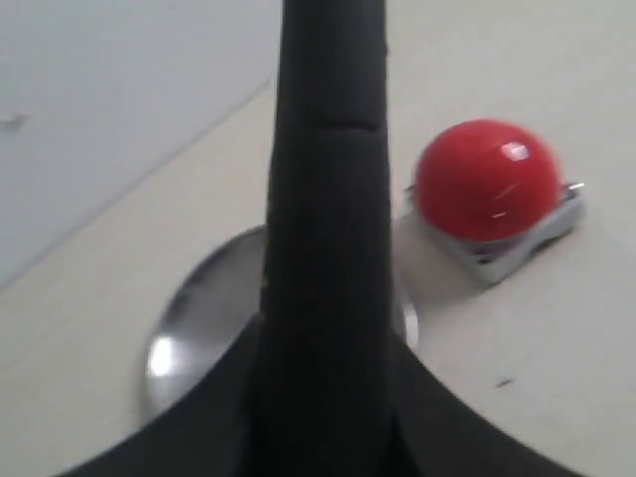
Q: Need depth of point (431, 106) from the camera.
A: approximately 17.3 in
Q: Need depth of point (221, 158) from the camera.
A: approximately 20.1 in
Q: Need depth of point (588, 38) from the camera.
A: approximately 16.5 in
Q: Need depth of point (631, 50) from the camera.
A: approximately 15.5 in
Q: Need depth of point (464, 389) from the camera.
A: approximately 11.4 in
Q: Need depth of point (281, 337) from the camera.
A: approximately 2.7 in
